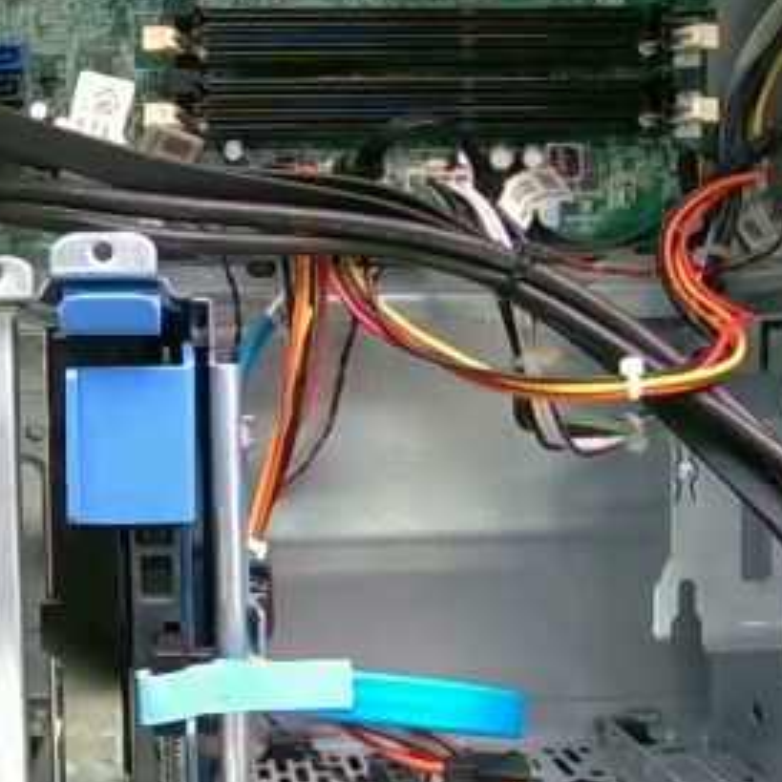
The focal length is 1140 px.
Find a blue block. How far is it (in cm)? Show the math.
Position in the image: (133, 419)
Edges: (133, 368), (133, 525)
Span in the image = 525 - 368 = 157 px
Physical span ≈ 2.6 cm
Depth = focal length * physical span / span in the image = 1140 * 2.6 / 157 = 18.9 cm
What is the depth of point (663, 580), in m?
0.29
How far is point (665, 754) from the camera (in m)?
0.34
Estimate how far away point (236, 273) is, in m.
0.28
